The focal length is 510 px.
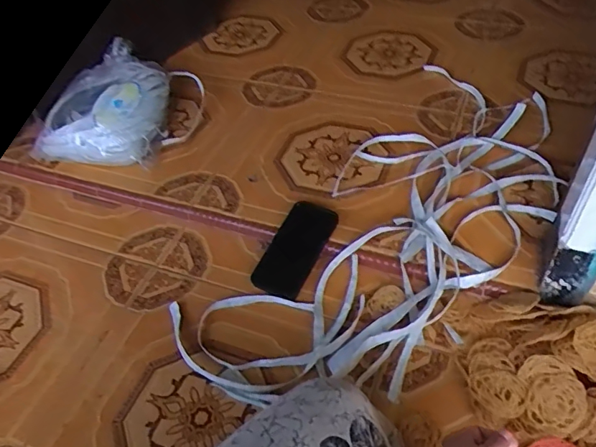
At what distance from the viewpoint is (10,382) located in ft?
2.316

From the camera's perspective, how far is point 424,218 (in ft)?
2.681

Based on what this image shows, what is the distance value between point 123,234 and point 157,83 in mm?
328

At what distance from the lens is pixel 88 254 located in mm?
864

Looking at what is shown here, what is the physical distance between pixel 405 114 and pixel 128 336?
2.306ft

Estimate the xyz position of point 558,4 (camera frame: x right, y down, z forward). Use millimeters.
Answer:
(719, -604, 1417)

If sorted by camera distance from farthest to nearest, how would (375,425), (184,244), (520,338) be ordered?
(184,244) > (520,338) > (375,425)

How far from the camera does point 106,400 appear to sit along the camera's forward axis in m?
0.683

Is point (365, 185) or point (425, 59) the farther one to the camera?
point (425, 59)

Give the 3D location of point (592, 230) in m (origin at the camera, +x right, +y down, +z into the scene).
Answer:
(0.364, 0.008, 0.634)

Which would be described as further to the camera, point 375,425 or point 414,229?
point 414,229

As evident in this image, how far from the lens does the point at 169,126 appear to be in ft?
3.446

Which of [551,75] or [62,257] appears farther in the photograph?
[551,75]

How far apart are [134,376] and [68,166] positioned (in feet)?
1.462

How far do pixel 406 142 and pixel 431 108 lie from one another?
14.8 cm

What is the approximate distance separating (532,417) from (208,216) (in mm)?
579

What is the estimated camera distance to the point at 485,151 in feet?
3.199

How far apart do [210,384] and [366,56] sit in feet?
2.987

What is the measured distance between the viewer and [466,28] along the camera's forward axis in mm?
1343

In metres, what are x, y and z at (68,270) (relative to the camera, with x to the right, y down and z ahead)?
(-0.378, 0.077, 0.844)

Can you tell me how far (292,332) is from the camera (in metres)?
0.726

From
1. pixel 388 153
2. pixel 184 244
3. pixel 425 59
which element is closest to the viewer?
pixel 184 244

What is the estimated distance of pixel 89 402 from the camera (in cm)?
68.2
